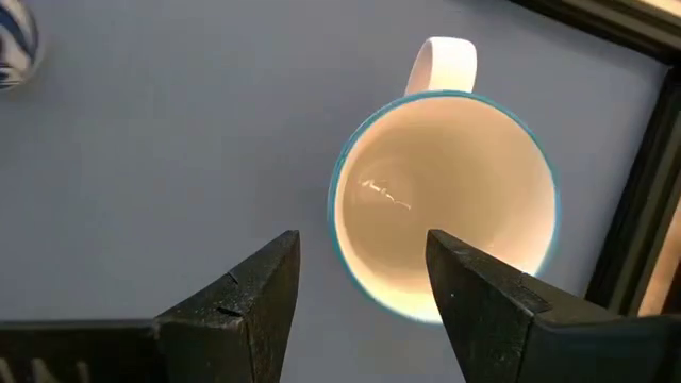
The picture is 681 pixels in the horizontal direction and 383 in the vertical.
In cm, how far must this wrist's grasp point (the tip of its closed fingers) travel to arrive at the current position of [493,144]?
8.4

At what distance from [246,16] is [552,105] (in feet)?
0.755

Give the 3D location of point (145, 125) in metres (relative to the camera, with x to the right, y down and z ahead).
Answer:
(-0.138, -0.048, 0.244)

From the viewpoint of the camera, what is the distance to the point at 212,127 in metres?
0.244

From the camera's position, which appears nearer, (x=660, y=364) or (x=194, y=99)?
(x=660, y=364)

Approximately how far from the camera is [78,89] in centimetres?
24.4

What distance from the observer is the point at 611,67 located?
25.0 centimetres

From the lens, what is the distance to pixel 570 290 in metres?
0.244

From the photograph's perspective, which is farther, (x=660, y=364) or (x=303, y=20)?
(x=303, y=20)

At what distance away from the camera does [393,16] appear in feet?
0.815

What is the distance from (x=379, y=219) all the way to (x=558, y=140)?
0.481 feet

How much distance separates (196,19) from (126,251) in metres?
0.172

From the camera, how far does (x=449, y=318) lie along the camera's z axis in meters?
0.092

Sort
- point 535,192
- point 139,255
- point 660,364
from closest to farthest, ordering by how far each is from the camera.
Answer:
1. point 660,364
2. point 535,192
3. point 139,255

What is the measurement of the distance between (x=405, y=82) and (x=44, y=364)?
0.246m

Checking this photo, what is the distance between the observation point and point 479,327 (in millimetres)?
78

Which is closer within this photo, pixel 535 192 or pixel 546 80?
pixel 535 192

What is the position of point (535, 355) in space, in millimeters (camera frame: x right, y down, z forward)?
(35, 29, 61)

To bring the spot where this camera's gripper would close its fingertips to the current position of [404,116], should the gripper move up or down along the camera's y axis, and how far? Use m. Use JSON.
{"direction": "up", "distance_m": 0.053}

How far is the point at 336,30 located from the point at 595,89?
193 millimetres

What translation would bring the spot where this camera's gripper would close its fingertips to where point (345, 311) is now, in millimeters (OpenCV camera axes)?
(-6, 64, 132)

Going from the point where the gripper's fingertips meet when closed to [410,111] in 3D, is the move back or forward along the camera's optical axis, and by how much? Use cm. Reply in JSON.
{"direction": "forward", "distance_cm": 4.0}

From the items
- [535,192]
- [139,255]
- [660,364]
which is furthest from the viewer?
[139,255]

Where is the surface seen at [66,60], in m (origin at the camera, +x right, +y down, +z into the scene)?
(-0.195, -0.095, 0.244)

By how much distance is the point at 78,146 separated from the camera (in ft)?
0.797

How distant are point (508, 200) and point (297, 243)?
11.1cm

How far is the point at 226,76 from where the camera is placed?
0.245 meters
